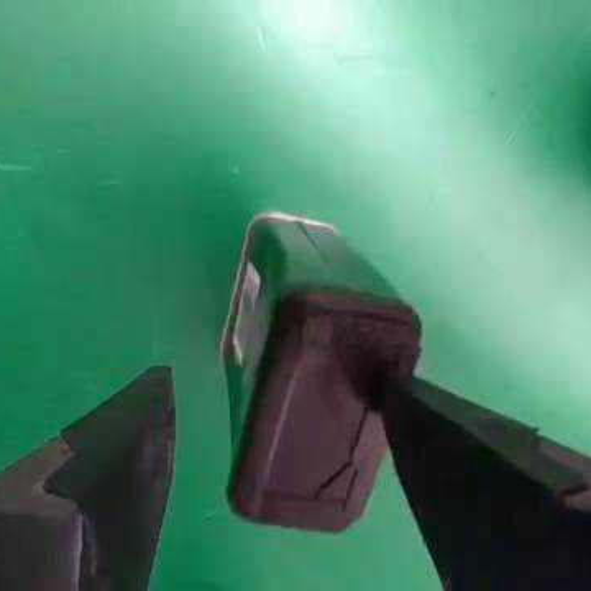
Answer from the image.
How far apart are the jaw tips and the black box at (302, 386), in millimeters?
5 millimeters.
